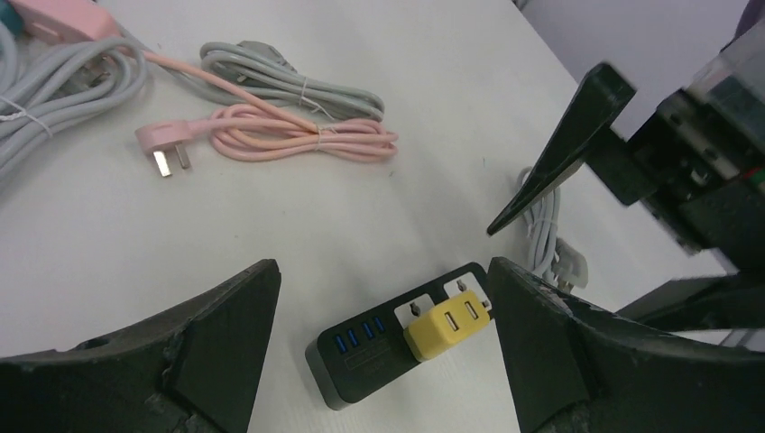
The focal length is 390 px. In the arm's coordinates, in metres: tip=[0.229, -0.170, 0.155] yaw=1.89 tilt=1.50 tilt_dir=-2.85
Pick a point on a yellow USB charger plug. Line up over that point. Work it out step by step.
Yellow USB charger plug: pixel (455, 319)
Spot straight below the gripper: (293, 362)
Gap right in the picture ≈ 0.080 m
Gap up in the picture ≈ 0.017 m
Picture right, in the arm's axes = (cos(yaw), sin(yaw)) = (cos(1.89), sin(1.89)) = (-0.314, 0.949)
Picture up, in the arm's axes = (-sin(yaw), cos(yaw)) = (-0.949, -0.314)
Move = gap right × picture right + gap up × picture up = 0.080 × (-0.314, 0.949) + 0.017 × (-0.949, -0.314) = (-0.041, 0.071) m
Goal = tip + move = (0.229, -0.170) + (-0.041, 0.071) = (0.188, -0.099) m
Length of the move = √((-0.041)² + 0.071²) = 0.082 m
Already lined up (within 0.02 m)? 0.082 ≥ 0.02, so no
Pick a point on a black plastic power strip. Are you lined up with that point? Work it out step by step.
Black plastic power strip: pixel (359, 355)
Spot straight below the gripper: (293, 362)
Gap right in the picture ≈ 0.036 m
Gap up in the picture ≈ 0.002 m
Picture right, in the arm's axes = (cos(yaw), sin(yaw)) = (cos(1.89), sin(1.89)) = (-0.314, 0.949)
Picture up, in the arm's axes = (-sin(yaw), cos(yaw)) = (-0.949, -0.314)
Move = gap right × picture right + gap up × picture up = 0.036 × (-0.314, 0.949) + 0.002 × (-0.949, -0.314) = (-0.013, 0.034) m
Goal = tip + move = (0.229, -0.170) + (-0.013, 0.034) = (0.216, -0.136) m
Length of the move = √((-0.013)² + 0.034²) = 0.036 m
Lined up (within 0.02 m)? 0.036 ≥ 0.02, so no
